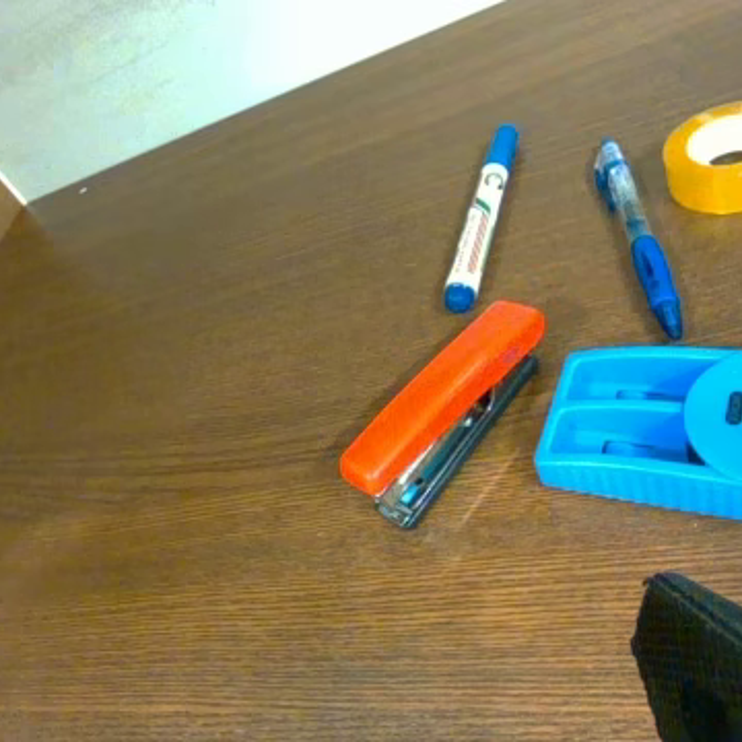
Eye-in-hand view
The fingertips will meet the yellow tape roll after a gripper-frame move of 19 cm to the right, 3 cm up and 24 cm forward.
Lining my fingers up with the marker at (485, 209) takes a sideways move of 9 cm to the right.
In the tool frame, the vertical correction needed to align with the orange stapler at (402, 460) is 6 cm down.
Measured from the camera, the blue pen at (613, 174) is 33 cm away.
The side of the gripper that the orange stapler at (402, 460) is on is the right.
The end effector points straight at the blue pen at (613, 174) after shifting 14 cm to the right and 2 cm up.
